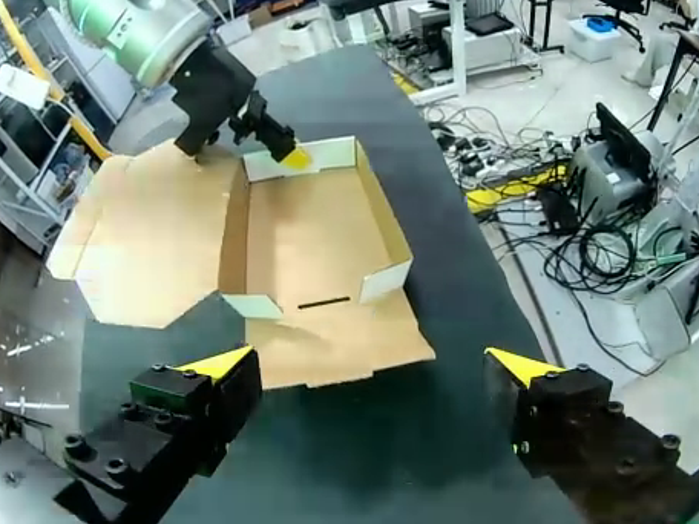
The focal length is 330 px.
(1) Tell me which of pixel column 479, row 19 and pixel column 279, row 340 is more distant from the lens.
Solution: Pixel column 479, row 19
(2) Tell me the distance from the camera to pixel column 267, row 492.
Solution: 0.270 meters
(3) What's the range from the camera to pixel column 518, row 129?
Solution: 1.375 meters
(4) What's the camera's distance to pixel column 276, row 432?
Solution: 0.300 meters
(5) Please report how much more distance separates the camera from pixel column 514, row 291 than from pixel column 357, row 230.
Solution: 0.656 meters
